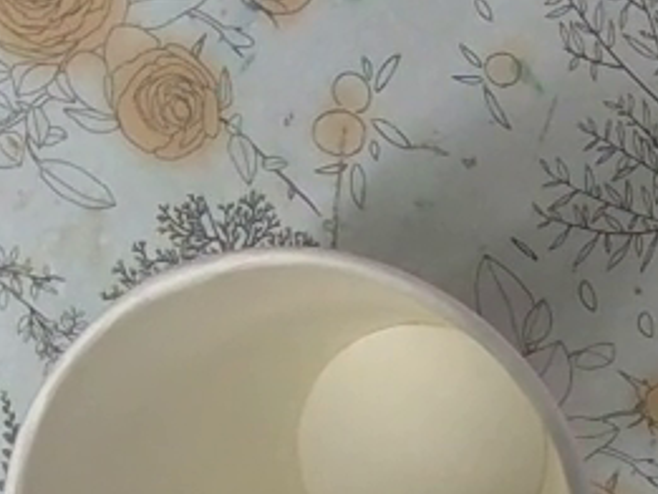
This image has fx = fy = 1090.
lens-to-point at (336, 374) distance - 259 mm.
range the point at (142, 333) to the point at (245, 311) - 23 mm.
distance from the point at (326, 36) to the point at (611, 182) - 76 mm.
